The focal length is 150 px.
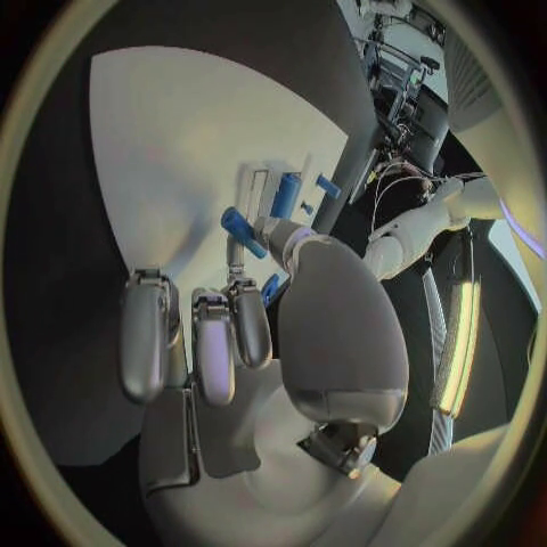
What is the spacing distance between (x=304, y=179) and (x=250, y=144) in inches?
5.02

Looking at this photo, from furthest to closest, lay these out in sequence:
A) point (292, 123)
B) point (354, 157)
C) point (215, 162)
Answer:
point (354, 157) > point (292, 123) > point (215, 162)

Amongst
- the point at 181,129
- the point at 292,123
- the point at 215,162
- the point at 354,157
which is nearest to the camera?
the point at 181,129

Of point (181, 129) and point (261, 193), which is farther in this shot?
point (261, 193)

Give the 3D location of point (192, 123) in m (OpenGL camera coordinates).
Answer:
(-0.050, 0.078, -0.074)

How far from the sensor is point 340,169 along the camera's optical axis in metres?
0.329

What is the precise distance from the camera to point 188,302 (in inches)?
6.63

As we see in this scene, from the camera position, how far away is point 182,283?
14.6cm

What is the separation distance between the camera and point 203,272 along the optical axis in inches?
6.50

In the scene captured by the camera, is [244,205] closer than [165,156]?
No

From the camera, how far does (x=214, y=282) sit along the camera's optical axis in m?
0.191

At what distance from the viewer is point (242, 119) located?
97 millimetres

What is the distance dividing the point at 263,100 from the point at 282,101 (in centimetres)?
2.5

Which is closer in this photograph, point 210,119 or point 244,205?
point 210,119

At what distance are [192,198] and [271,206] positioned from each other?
9.2 cm

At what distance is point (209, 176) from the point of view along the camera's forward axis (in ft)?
0.354

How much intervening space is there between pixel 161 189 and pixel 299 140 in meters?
0.161

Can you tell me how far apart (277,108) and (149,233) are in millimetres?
141

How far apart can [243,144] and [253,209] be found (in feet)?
0.181

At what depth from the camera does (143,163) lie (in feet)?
0.212

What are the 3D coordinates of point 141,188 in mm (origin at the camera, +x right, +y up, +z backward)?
(-81, 43, -72)

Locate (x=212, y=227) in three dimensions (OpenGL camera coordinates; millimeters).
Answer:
(-55, 36, -141)

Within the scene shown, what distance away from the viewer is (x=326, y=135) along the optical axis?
197 millimetres
